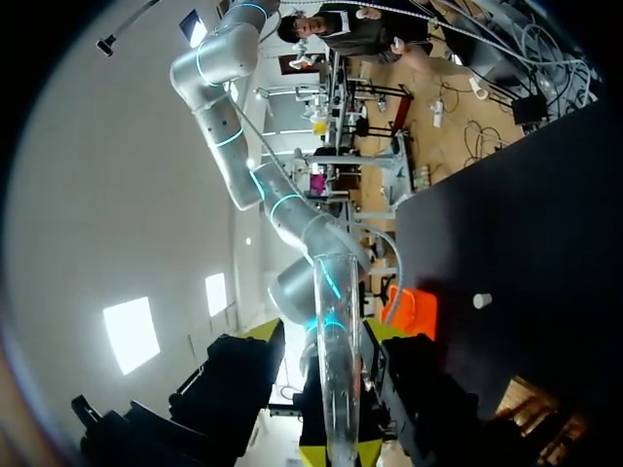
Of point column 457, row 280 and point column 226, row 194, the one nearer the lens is point column 457, row 280.
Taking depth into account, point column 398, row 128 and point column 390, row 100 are 66 centimetres apart.
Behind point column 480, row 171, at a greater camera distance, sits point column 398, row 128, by 176 centimetres.
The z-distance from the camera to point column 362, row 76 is 298 centimetres.
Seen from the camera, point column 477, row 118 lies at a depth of 84 centimetres.
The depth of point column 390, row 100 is 221 centimetres.
